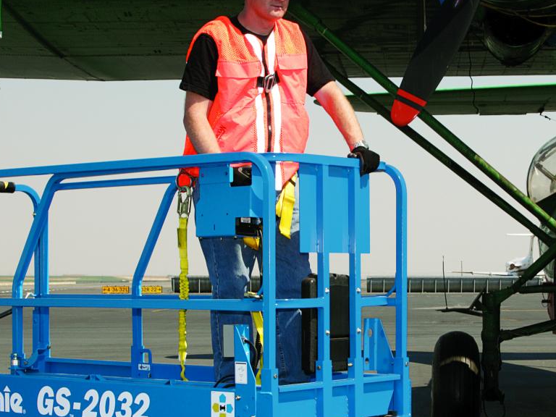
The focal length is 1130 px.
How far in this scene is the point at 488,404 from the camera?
46.0ft

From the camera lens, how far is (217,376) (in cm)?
493

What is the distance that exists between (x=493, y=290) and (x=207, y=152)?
7.39 m

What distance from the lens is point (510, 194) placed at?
34.2 feet

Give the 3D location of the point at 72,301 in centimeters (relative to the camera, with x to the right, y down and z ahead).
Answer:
(-93, 43, 524)

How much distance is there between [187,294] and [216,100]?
893mm

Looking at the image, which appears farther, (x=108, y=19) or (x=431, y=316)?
(x=431, y=316)

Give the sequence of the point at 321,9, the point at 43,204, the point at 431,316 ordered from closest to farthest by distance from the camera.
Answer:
the point at 43,204 < the point at 321,9 < the point at 431,316

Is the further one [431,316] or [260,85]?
[431,316]

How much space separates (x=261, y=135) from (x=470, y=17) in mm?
3922

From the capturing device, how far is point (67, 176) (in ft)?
17.5

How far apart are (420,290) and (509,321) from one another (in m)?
28.2

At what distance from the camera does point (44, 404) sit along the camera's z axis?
478 centimetres

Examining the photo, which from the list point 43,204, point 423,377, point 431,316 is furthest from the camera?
point 431,316

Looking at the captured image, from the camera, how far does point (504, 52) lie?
9831mm

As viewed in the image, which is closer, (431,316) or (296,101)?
(296,101)

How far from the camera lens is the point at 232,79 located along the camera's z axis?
5.05 metres

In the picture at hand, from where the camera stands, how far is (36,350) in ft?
19.4

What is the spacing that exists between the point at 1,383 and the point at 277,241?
4.41 feet

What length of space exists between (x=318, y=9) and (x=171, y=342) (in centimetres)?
1400

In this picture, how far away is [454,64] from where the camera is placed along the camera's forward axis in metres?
12.9

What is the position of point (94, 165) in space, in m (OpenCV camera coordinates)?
(-0.79, -0.18, 5.05)

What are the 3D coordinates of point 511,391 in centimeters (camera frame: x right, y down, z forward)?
(336, 263, 1596)
